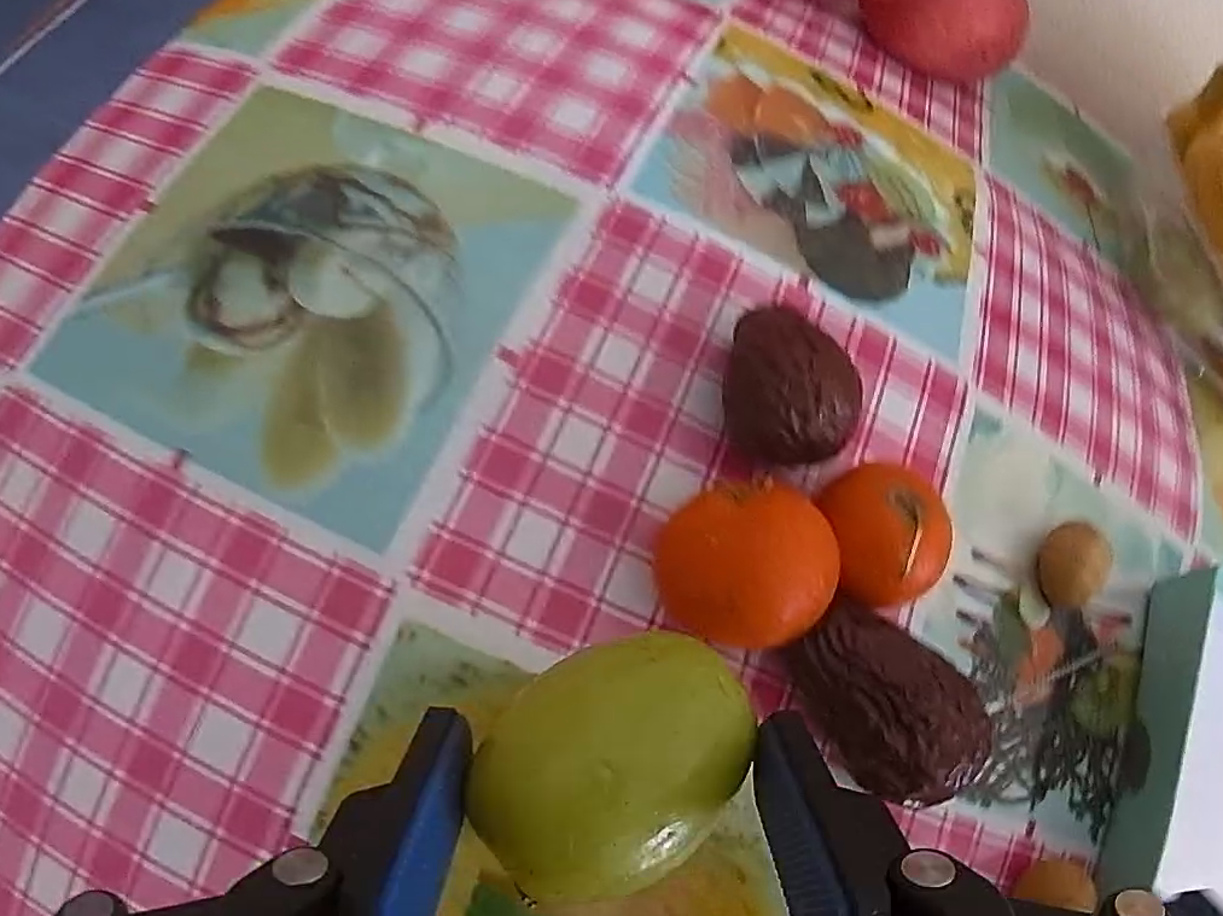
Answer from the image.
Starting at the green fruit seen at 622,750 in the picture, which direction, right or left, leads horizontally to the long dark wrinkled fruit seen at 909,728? right
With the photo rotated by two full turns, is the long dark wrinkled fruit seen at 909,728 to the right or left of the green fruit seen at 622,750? right
